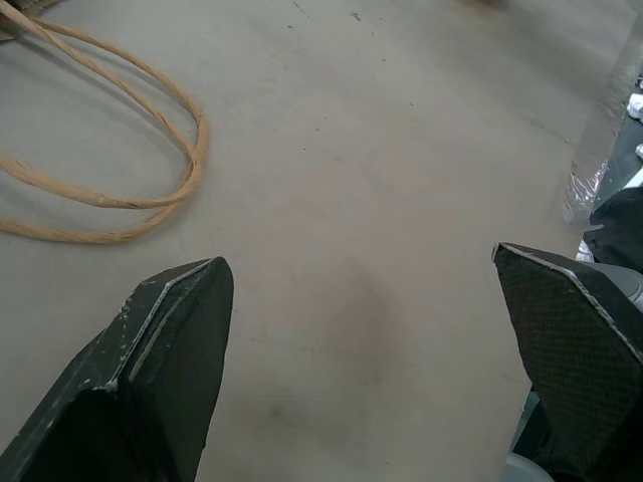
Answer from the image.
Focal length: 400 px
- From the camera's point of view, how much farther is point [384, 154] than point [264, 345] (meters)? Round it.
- Roughly 0.06 m
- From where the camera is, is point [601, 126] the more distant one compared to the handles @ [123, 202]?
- Yes
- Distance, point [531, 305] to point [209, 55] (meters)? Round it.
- Roughly 0.16 m
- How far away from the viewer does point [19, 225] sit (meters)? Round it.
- Roughly 0.11 m
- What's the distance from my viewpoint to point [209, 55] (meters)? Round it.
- Roughly 0.17 m
